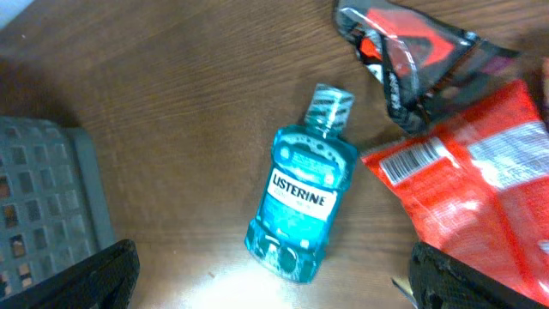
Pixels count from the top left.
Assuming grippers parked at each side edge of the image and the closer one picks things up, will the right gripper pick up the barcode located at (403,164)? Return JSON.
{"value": "yes"}

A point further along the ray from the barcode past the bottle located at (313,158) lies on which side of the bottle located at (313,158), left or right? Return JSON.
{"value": "left"}

